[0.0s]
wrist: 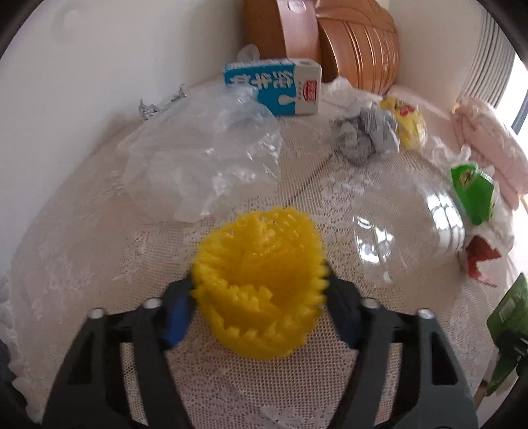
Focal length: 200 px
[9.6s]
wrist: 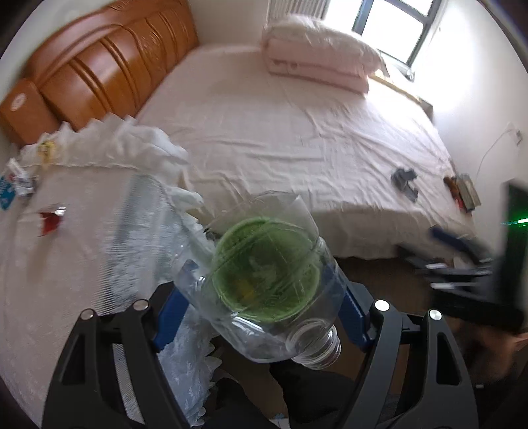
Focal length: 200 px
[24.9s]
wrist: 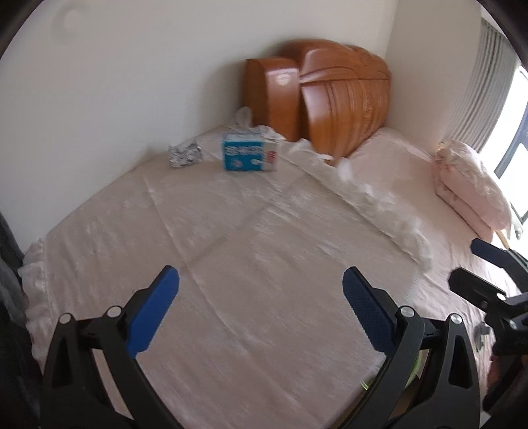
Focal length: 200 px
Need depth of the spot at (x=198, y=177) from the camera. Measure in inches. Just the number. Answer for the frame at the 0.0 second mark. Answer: 4.7
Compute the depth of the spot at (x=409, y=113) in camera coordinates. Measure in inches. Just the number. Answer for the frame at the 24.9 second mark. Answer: 47.1
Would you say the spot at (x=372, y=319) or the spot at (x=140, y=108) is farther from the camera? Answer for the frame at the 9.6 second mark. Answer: spot at (x=140, y=108)
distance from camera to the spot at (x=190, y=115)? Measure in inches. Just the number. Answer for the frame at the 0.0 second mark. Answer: 6.1
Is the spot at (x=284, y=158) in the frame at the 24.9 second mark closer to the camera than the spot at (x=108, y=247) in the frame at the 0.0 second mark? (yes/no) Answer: No.
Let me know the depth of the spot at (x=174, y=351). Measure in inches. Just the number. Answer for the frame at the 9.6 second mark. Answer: 12.0
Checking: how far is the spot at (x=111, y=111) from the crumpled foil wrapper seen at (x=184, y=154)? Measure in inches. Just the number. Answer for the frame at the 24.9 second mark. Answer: 8.0
